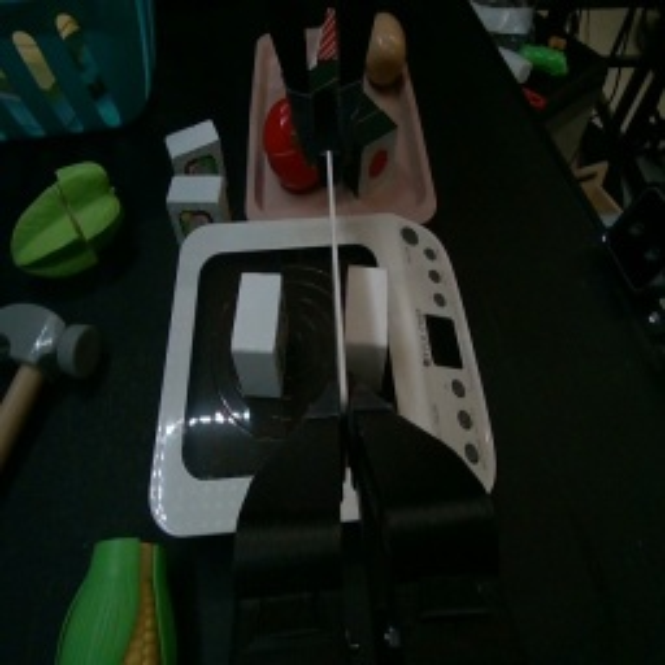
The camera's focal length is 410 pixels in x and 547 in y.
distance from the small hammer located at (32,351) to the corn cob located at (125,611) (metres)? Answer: 0.131 m.
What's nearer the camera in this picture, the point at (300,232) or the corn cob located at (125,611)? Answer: The corn cob located at (125,611).
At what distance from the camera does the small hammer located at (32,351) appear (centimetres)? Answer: 22.6 cm.
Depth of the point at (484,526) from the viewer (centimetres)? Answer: 7.1 cm.
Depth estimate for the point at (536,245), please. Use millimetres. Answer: 290 mm.
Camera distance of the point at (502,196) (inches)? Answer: 12.2 in.
